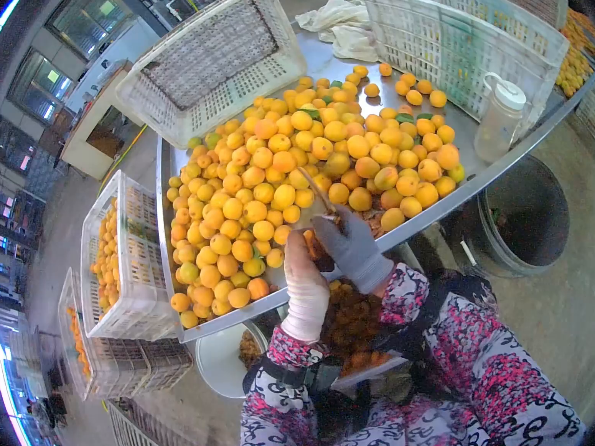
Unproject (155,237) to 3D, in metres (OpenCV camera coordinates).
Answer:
(-0.463, 0.049, 0.663)

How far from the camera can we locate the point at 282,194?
461mm

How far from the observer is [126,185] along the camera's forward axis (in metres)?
0.65

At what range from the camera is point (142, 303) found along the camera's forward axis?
1.626 ft

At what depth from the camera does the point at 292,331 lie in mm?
280

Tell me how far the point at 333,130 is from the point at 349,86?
0.722 ft

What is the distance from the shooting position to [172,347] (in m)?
0.84

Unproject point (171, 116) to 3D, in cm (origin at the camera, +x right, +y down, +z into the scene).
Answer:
(-46.2, -38.8, 70.7)

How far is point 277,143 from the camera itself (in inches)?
17.85

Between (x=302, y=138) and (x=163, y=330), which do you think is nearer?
(x=302, y=138)

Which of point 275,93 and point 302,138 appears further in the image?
point 275,93

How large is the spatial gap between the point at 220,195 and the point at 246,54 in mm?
624

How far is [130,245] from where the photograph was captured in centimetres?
54.7

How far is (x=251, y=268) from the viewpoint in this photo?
0.46m

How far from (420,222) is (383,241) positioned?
0.246 feet

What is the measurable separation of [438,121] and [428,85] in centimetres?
14.3

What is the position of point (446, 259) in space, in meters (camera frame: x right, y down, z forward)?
(0.499, 0.122, 0.669)

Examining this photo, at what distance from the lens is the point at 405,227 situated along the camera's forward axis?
0.37 m

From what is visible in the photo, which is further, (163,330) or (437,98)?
(163,330)

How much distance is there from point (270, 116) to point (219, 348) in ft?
2.40

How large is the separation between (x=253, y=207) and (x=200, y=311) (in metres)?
0.26
